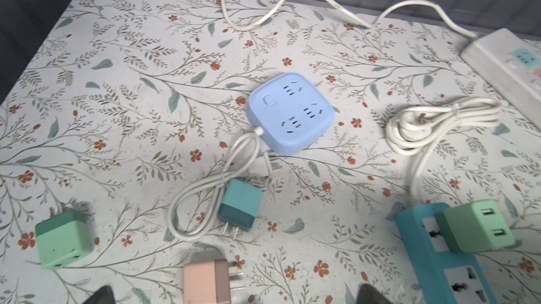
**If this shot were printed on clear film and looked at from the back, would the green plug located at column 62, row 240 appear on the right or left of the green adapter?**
Right

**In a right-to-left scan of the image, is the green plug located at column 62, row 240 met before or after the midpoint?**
After

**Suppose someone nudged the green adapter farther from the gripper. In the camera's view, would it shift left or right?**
Right

